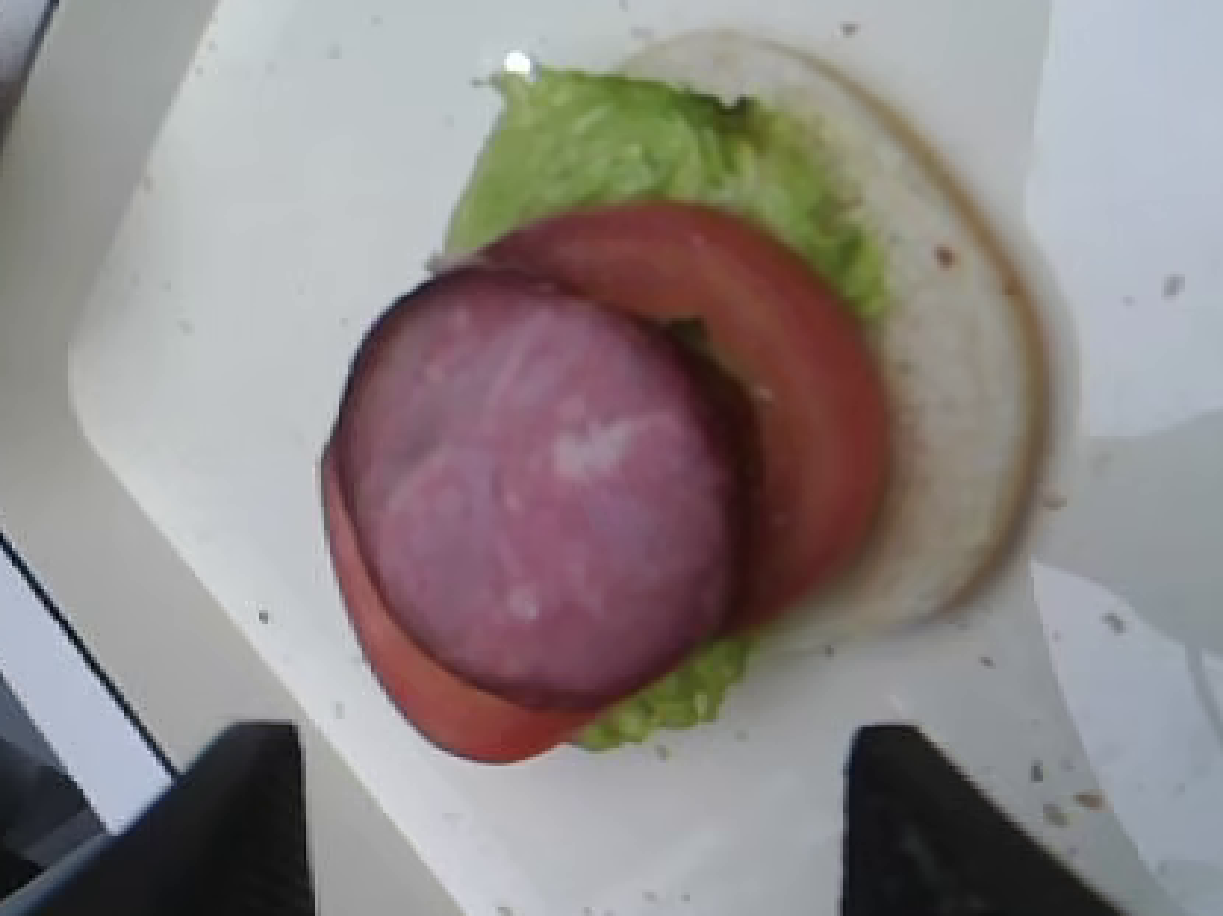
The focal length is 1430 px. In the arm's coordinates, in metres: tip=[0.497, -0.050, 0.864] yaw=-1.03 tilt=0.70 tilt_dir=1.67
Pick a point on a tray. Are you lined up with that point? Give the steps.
Tray: at (1192, 19)
Going straight down, the gripper lands at: (977, 641)
Error right in the picture ≈ 0.023 m
Error up in the picture ≈ 0.077 m
Picture right, in the arm's axes = (cos(yaw), sin(yaw)) = (cos(-1.03), sin(-1.03)) = (0.515, -0.857)
Picture up, in the arm's axes = (-sin(yaw), cos(yaw)) = (0.857, 0.515)
Move = error right × picture right + error up × picture up = 0.023 × (0.515, -0.857) + 0.077 × (0.857, 0.515) = (0.078, 0.020) m
Target = tip + move = (0.497, -0.050) + (0.078, 0.020) = (0.575, -0.030) m
Distance to move = √(0.078² + 0.020²) = 0.081 m
Lined up (within 0.02 m)? 0.081 ≥ 0.02, so no
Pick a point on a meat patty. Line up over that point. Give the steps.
Meat patty: at (534, 452)
Going straight down, the gripper lands at: (977, 641)
Error right in the picture ≈ -0.039 m
Error up in the picture ≈ 0.026 m
Picture right, in the arm's axes = (cos(yaw), sin(yaw)) = (cos(-1.03), sin(-1.03)) = (0.515, -0.857)
Picture up, in the arm's axes = (-sin(yaw), cos(yaw)) = (0.857, 0.515)
Move = error right × picture right + error up × picture up = -0.039 × (0.515, -0.857) + 0.026 × (0.857, 0.515) = (0.002, 0.047) m
Target = tip + move = (0.497, -0.050) + (0.002, 0.047) = (0.499, -0.003) m
Distance to move = √(0.002² + 0.047²) = 0.047 m
Lined up before moving (within 0.02 m)? 0.047 ≥ 0.02, so no
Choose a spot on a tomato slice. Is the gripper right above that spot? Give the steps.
Tomato slice: at (667, 263)
Going straight down, the gripper lands at: (977, 641)
Error right in the picture ≈ -0.027 m
Error up in the picture ≈ 0.049 m
Picture right, in the arm's axes = (cos(yaw), sin(yaw)) = (cos(-1.03), sin(-1.03)) = (0.515, -0.857)
Picture up, in the arm's axes = (-sin(yaw), cos(yaw)) = (0.857, 0.515)
Move = error right × picture right + error up × picture up = -0.027 × (0.515, -0.857) + 0.049 × (0.857, 0.515) = (0.028, 0.048) m
Target = tip + move = (0.497, -0.050) + (0.028, 0.048) = (0.525, -0.002) m
Distance to move = √(0.028² + 0.048²) = 0.056 m
Lined up (within 0.02 m)? 0.056 ≥ 0.02, so no
